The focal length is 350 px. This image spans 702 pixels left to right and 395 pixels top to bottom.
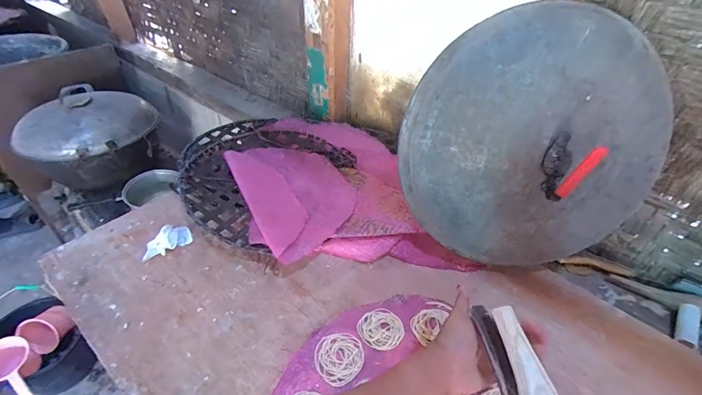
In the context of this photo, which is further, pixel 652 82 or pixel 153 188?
pixel 153 188

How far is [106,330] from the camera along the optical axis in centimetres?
55.8

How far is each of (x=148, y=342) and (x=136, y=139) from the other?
3.314 ft

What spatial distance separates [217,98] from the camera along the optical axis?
1.438 m

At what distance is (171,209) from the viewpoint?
0.741 m

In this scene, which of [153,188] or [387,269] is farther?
[153,188]

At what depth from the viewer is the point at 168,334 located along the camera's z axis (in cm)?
54.9

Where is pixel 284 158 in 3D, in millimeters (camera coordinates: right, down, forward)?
(-157, -93, 824)

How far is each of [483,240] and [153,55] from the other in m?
1.840

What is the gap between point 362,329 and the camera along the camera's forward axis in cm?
56.9

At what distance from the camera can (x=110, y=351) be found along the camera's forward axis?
53.8cm

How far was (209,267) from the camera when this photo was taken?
655 mm

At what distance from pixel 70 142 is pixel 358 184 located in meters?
1.143

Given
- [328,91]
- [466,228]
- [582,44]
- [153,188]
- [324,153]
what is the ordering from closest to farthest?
1. [582,44]
2. [466,228]
3. [324,153]
4. [328,91]
5. [153,188]

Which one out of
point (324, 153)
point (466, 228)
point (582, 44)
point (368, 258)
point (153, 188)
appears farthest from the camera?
point (153, 188)

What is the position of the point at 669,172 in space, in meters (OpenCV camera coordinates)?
(0.590, -0.046, 0.641)

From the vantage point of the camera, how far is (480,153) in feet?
1.774

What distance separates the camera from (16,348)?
1278mm

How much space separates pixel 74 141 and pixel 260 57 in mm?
743

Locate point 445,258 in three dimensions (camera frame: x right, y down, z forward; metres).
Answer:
(0.189, 0.121, 0.692)

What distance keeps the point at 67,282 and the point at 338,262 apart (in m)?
0.494

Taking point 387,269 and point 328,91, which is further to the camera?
point 328,91

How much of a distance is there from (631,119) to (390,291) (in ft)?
1.542
